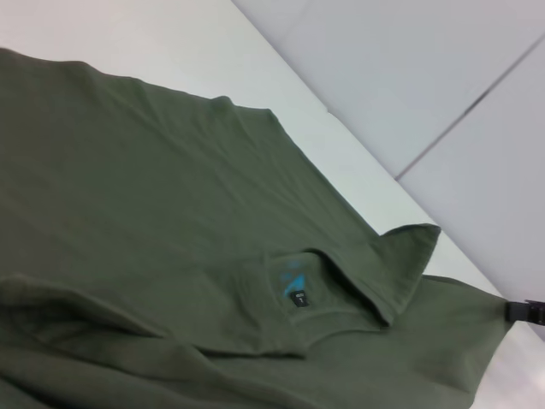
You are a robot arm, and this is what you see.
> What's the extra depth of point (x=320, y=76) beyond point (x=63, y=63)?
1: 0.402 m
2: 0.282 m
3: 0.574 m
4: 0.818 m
3
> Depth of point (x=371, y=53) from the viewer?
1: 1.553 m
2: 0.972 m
2
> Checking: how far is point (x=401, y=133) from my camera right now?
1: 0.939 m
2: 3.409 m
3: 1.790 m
1
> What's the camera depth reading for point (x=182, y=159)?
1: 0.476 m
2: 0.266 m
1
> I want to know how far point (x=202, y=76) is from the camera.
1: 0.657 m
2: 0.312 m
1
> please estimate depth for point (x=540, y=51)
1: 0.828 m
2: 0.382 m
1
